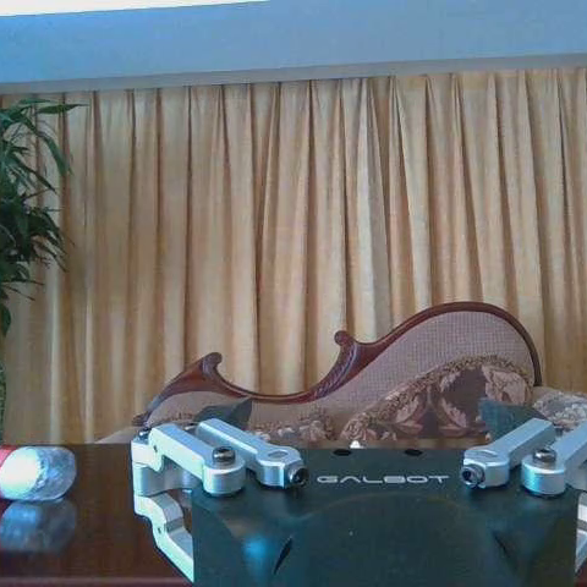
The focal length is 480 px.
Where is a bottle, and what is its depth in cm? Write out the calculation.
Location: (12, 472)
Endpoints: (17, 446), (17, 500)
Span in pixels = 500 - 446 = 54 px
Actual span: about 6.7 cm
Depth = focal length * actual span / span in pixels = 480 * 6.7 / 54 = 59.6 cm
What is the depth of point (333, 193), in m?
2.605
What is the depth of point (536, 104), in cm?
263.0
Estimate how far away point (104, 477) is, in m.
0.671
